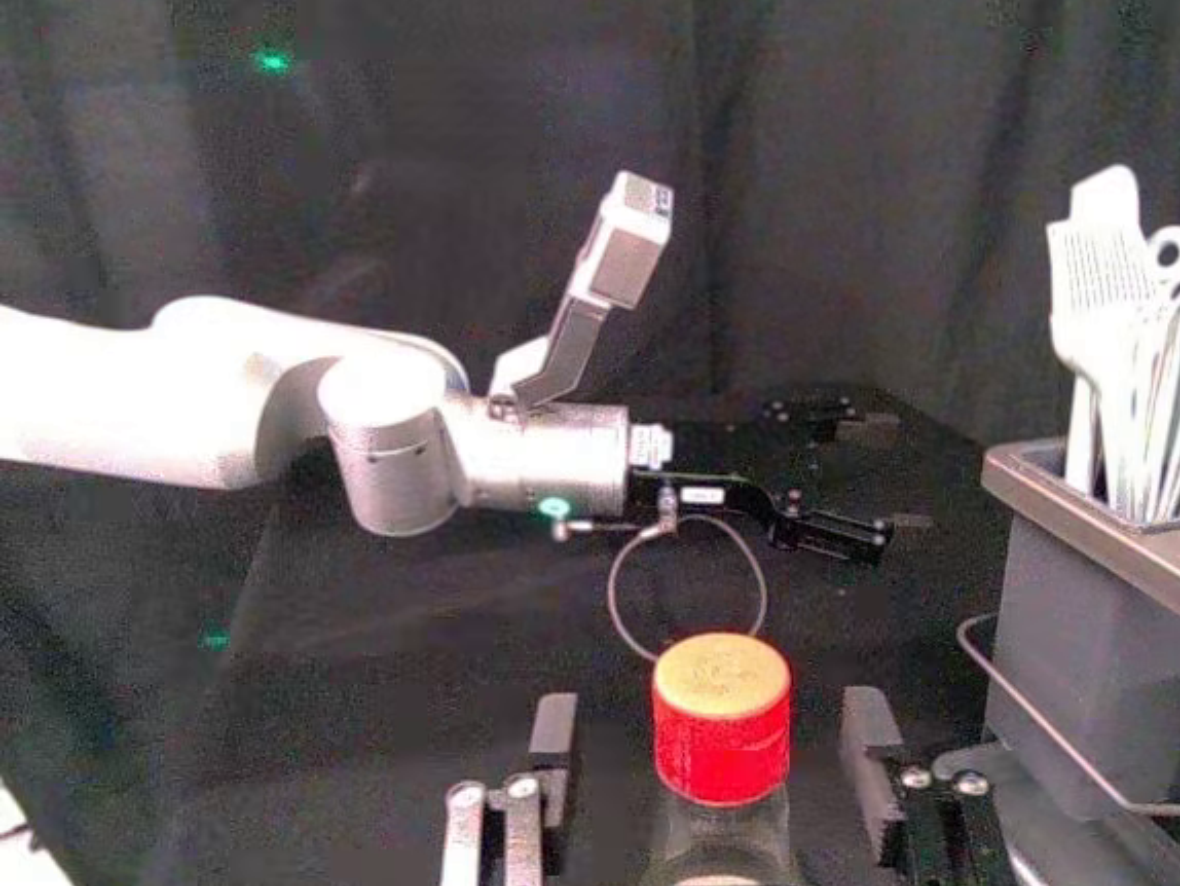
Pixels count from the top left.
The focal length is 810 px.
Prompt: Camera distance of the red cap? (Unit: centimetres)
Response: 16.6

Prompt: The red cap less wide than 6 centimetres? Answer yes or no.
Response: yes

